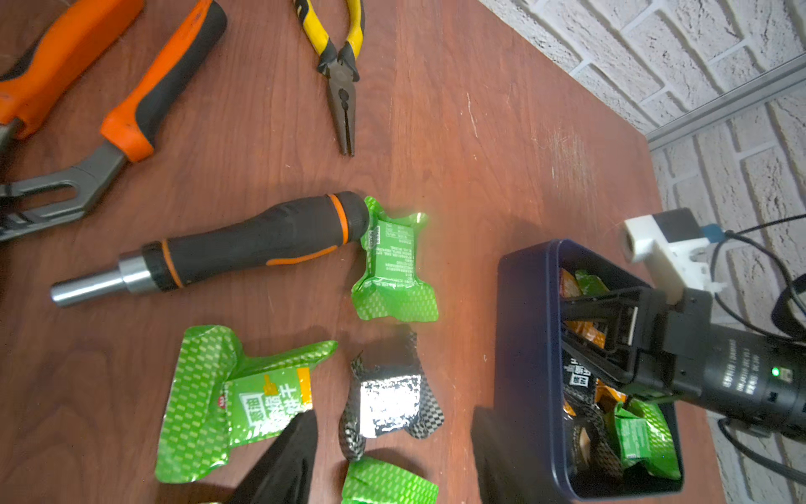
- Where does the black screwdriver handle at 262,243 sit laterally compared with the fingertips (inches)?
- I'd say 2.9 in to the left.
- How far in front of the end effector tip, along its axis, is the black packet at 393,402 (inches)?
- 2.3 in.
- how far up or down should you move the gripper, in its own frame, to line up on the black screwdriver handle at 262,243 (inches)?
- Move the gripper 1.0 in up.
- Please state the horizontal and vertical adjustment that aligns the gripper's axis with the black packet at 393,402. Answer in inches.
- Shift 0.1 in to the left and 2.7 in down.
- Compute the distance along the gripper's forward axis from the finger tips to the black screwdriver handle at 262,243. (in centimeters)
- About 7.9 cm, forward only.
